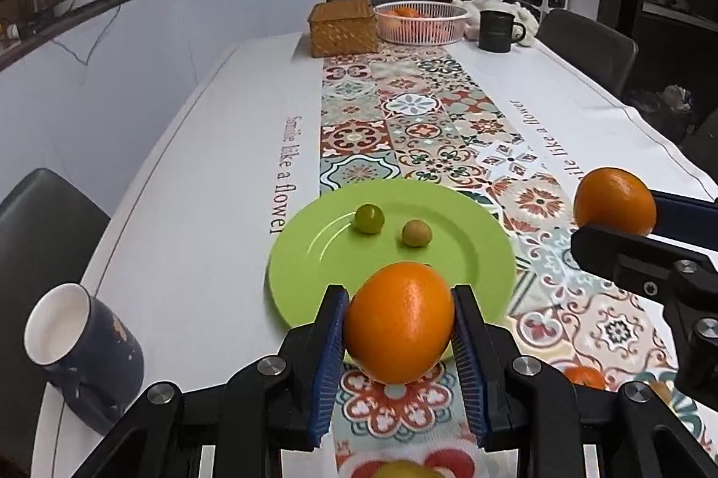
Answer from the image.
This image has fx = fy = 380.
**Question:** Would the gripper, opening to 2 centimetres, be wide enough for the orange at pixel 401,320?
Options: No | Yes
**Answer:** No

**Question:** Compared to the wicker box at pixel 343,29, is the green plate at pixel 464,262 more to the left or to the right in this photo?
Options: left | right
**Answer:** right

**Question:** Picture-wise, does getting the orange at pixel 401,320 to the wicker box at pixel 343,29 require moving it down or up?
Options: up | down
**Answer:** up

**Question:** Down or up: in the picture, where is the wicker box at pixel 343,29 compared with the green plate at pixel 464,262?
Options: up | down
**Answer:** up

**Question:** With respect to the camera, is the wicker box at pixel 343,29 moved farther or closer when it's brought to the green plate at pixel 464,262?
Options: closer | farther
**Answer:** closer

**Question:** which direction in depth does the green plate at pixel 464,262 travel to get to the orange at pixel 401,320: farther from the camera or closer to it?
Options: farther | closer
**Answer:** closer

